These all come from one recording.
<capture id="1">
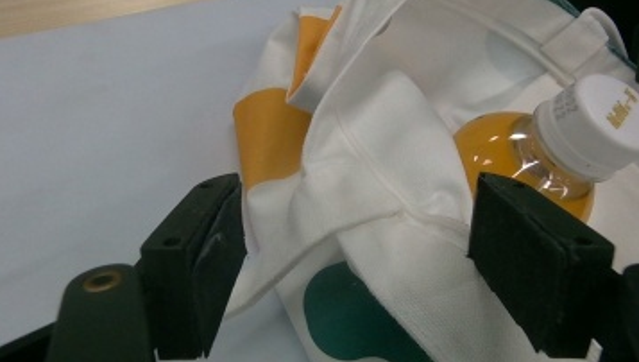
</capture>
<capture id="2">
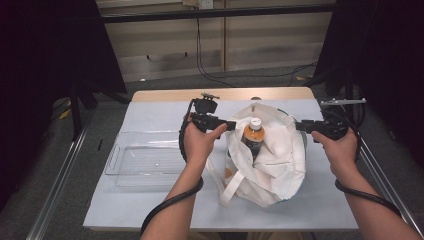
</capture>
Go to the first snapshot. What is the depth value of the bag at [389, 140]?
12.8cm
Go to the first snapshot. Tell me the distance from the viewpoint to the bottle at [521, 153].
13.3cm
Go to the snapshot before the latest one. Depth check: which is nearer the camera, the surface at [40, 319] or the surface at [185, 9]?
the surface at [40, 319]
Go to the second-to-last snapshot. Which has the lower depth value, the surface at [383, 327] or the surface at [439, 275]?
the surface at [439, 275]
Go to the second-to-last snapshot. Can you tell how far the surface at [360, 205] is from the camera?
10.6cm
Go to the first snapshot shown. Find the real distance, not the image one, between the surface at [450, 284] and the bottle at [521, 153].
6.3cm
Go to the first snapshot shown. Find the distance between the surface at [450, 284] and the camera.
9.6cm
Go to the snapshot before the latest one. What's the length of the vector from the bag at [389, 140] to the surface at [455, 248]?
4.3cm
